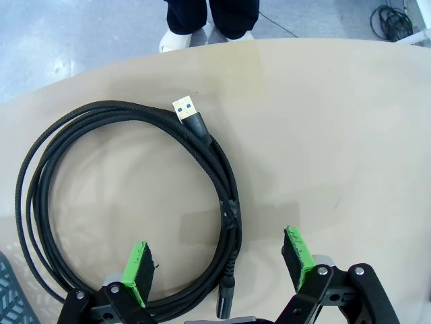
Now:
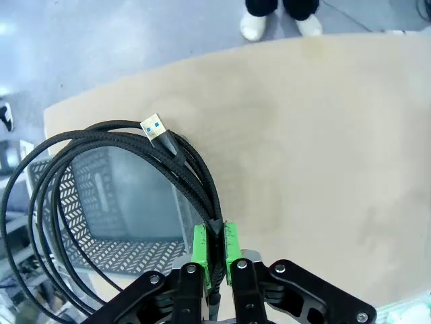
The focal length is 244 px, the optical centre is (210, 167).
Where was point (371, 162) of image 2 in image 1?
hidden
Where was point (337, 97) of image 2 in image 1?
[310, 169]
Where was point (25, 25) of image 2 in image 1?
out of view
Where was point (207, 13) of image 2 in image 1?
[122, 31]
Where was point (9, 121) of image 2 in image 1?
out of view
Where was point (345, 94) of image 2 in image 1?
[326, 161]
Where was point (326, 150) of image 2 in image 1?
[283, 280]
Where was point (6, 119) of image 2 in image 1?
out of view
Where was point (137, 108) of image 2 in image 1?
out of view
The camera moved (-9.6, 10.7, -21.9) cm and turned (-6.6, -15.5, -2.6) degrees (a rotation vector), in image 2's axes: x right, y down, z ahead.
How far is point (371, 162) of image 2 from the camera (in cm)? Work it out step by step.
In image 1: hidden, so can't triangulate
Estimated depth ≈ 38.0 cm
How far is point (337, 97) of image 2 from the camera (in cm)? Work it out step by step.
In image 1: (310, 169)
Lens distortion: too large to triangulate
Estimated depth ≈ 37.0 cm
